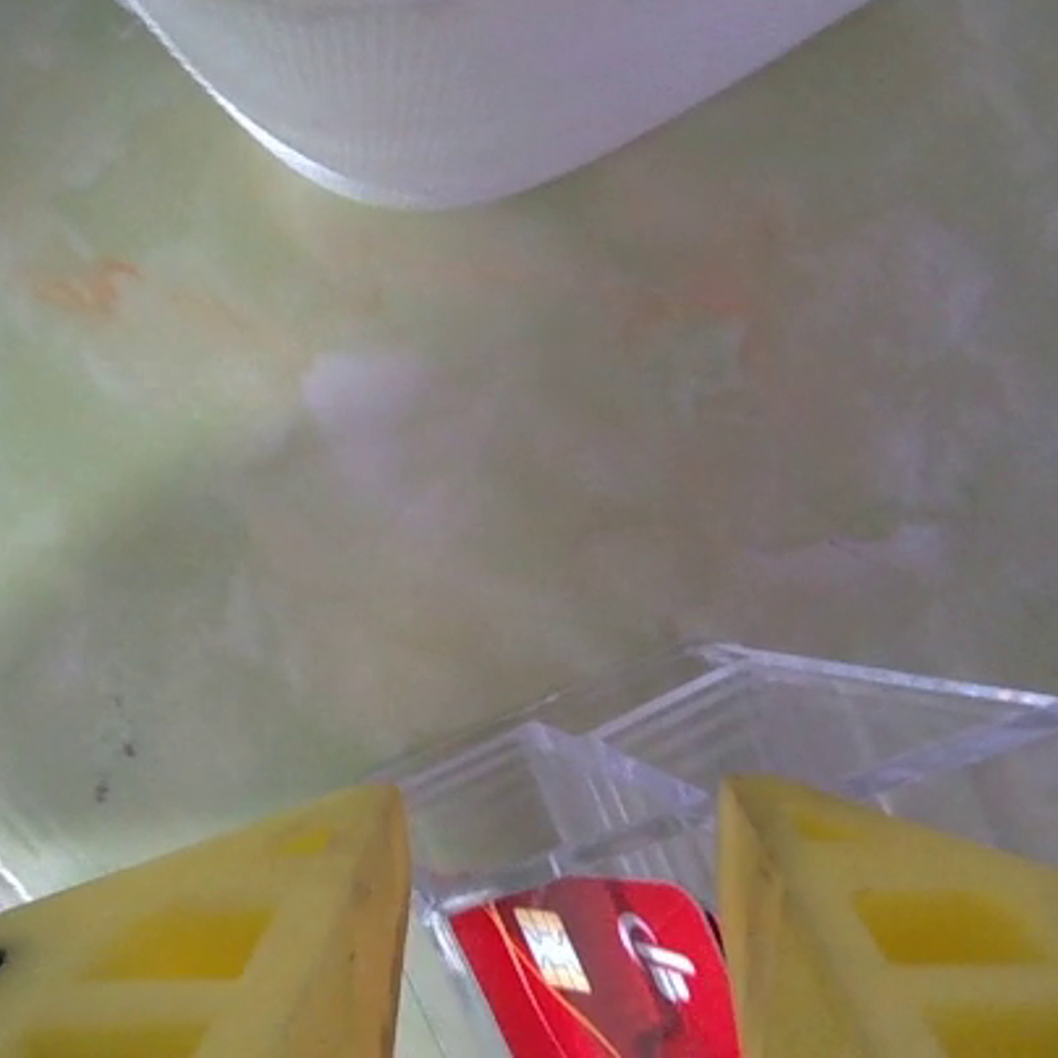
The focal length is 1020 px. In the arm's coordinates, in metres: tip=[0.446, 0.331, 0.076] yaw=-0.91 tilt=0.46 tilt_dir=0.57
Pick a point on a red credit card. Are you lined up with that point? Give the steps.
Red credit card: pixel (593, 967)
Spot straight below the gripper: (542, 689)
Gap right in the image ≈ 0.005 m
Gap up in the image ≈ -0.031 m
Image right, in the arm's axes = (cos(yaw), sin(yaw)) = (cos(-0.91), sin(-0.91)) = (0.614, -0.790)
Image up, in the arm's axes = (-sin(yaw), cos(yaw)) = (0.790, 0.614)
Move = gap right × image right + gap up × image up = 0.005 × (0.614, -0.790) + (-0.031) × (0.790, 0.614) = (-0.021, -0.023) m
Goal = tip + move = (0.446, 0.331) + (-0.021, -0.023) = (0.425, 0.308) m
Distance to move = √((-0.021)² + (-0.023)²) = 0.031 m
Lined up (within 0.02 m)? 0.031 ≥ 0.02, so no
